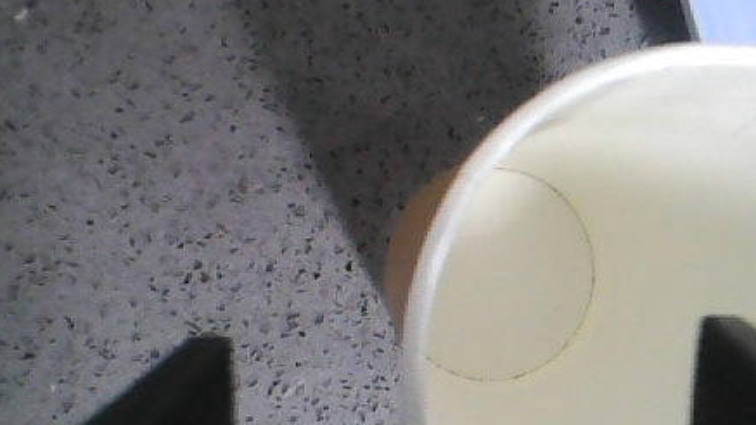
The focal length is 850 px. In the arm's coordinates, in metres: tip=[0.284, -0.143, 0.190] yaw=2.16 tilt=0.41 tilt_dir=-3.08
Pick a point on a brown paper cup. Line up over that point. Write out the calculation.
Brown paper cup: pixel (703, 289)
Spot straight below the gripper: (381, 287)
Gap right in the image ≈ 0.063 m
Gap up in the image ≈ 0.004 m
Image right, in the arm's axes = (cos(yaw), sin(yaw)) = (cos(2.16), sin(2.16)) = (-0.556, 0.831)
Image up, in the arm's axes = (-sin(yaw), cos(yaw)) = (-0.831, -0.556)
Move = gap right × image right + gap up × image up = 0.063 × (-0.556, 0.831) + 0.004 × (-0.831, -0.556) = (-0.038, 0.050) m
Goal = tip + move = (0.284, -0.143) + (-0.038, 0.050) = (0.246, -0.093) m
Distance to move = √((-0.038)² + 0.050²) = 0.063 m
Already lined up (within 0.02 m)? 0.063 ≥ 0.02, so no
